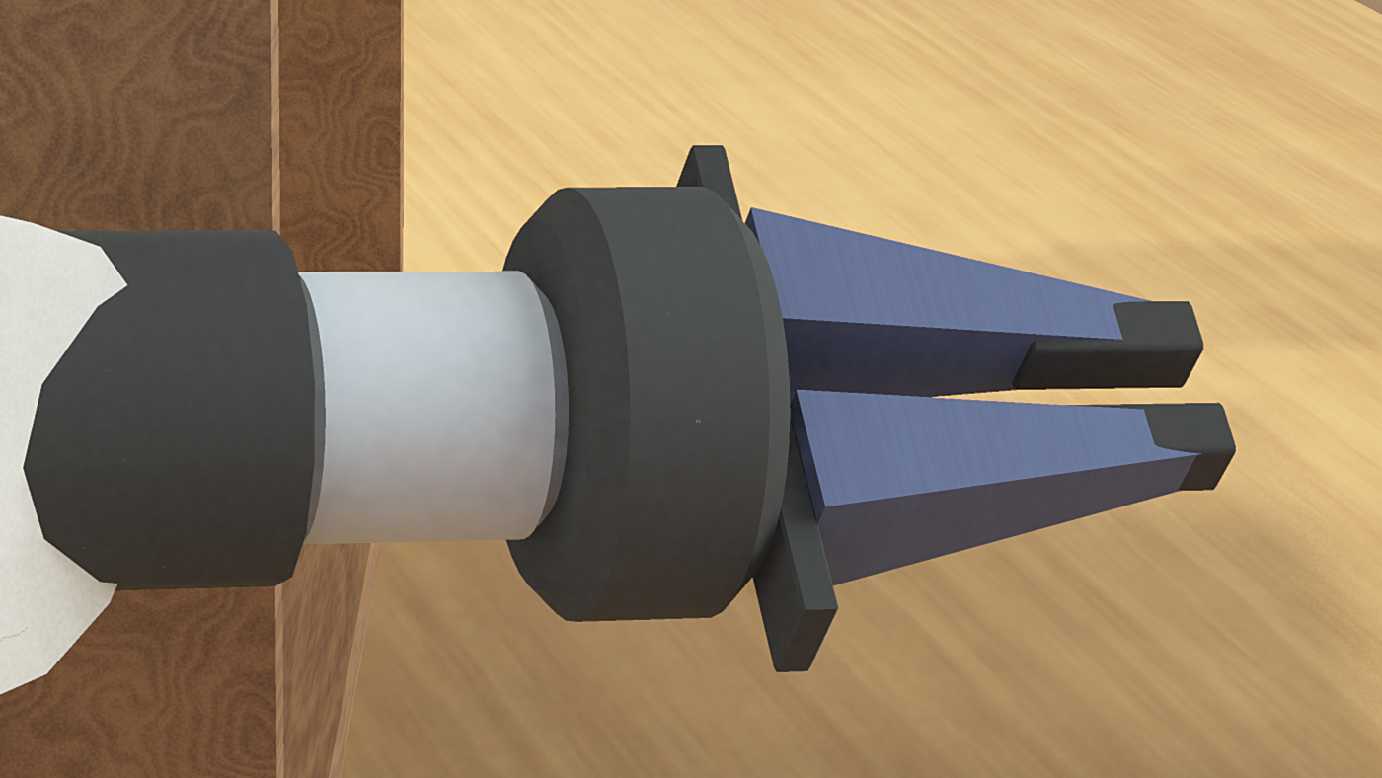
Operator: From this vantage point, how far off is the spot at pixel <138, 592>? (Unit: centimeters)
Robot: Depth: 78.2 cm.
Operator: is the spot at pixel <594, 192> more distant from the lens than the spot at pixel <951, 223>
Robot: no
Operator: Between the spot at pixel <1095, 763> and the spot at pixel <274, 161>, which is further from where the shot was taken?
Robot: It would be the spot at pixel <1095, 763>.
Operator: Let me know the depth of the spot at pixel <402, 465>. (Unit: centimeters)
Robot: The spot at pixel <402, 465> sits about 69.4 cm away.
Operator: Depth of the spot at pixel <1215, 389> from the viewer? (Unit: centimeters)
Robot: That's 124.6 cm.
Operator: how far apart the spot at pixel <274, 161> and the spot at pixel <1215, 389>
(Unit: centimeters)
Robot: About 52.5 cm apart.
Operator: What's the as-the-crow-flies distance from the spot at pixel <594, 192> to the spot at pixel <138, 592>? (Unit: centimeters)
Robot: 12.2 cm
